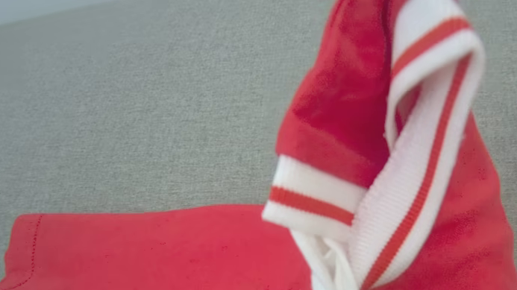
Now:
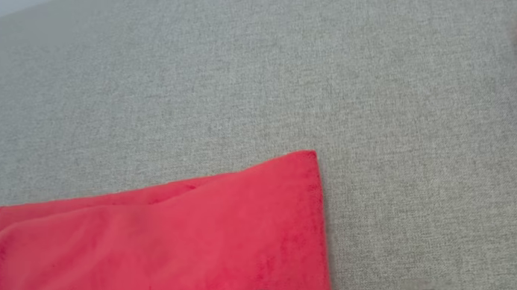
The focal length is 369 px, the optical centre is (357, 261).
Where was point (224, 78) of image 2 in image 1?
[256, 111]
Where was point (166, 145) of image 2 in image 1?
[199, 169]
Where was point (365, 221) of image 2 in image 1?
hidden
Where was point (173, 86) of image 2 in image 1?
[209, 112]
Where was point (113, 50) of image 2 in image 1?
[154, 69]
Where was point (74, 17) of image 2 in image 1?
[118, 30]
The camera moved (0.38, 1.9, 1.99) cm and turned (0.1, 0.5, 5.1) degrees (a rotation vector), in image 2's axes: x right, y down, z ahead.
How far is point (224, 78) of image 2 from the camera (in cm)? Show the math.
Same point in image 1: (256, 111)
Lens distortion: small
With the camera's turn undone = (256, 111) rotated by (-0.1, -0.5, -5.1) degrees = (240, 121)
Parallax in y = 121 - 78 = 43 px
Pixels from centre = 121 - 261 = -140 px
Depth = (focal length × move down - pixels from centre × move ahead) / parallax = (369 × 1.9 - (-140) × 1.99) / 43 = (701.1 - (-278.6)) / 43 = 979.7 / 43 = 22.8 cm
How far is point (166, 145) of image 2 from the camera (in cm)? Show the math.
Same point in image 1: (199, 169)
Lens distortion: small
With the camera's turn undone = (199, 169) rotated by (-0.1, -0.5, -5.1) degrees = (188, 184)
Parallax in y = 184 - 145 = 39 px
Pixels from centre = 184 - 261 = -77 px
Depth = (focal length × move down - pixels from centre × move ahead) / parallax = (369 × 1.9 - (-77) × 1.99) / 39 = (701.1 - (-153.23)) / 39 = 854.33 / 39 = 21.9 cm
